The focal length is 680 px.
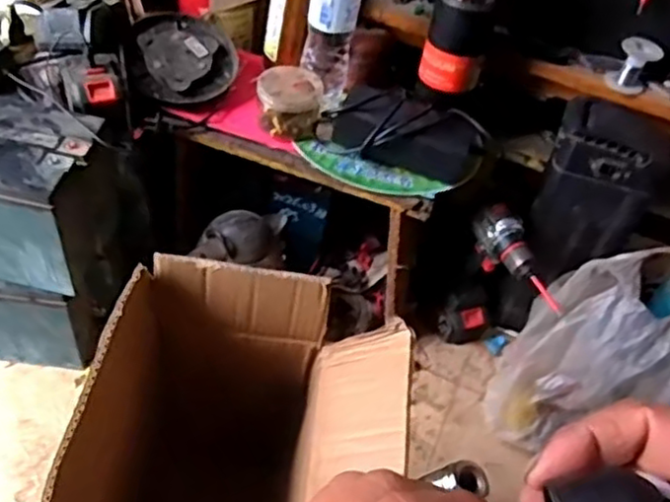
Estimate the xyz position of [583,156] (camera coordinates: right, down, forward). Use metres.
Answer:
(0.308, -0.116, 0.895)

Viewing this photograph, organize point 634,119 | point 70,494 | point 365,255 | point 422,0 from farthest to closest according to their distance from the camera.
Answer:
point 365,255
point 422,0
point 634,119
point 70,494

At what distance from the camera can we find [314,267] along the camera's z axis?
107.3cm

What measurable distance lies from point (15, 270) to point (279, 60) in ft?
1.557

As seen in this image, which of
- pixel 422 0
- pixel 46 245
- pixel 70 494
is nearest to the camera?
pixel 70 494

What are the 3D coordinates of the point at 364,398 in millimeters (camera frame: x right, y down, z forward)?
(26, 131, 602)

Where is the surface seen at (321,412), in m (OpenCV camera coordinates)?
(-0.013, 0.150, 0.623)

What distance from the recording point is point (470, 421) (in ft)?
3.346

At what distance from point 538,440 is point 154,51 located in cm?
75.0

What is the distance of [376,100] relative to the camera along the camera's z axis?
35.61 inches

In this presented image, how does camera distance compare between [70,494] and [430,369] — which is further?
[430,369]

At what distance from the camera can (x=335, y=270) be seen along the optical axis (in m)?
1.098

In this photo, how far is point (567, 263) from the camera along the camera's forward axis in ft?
3.350

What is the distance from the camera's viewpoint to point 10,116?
807mm

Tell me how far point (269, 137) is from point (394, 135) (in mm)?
165

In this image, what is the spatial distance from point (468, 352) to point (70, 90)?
69.8 cm

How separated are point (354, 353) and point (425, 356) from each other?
45.3 cm

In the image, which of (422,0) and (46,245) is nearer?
(46,245)

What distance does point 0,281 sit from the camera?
0.843 m

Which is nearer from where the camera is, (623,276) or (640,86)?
(623,276)

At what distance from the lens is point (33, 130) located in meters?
0.802

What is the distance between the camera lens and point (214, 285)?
2.020 feet

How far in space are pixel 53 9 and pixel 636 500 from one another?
2.973 ft
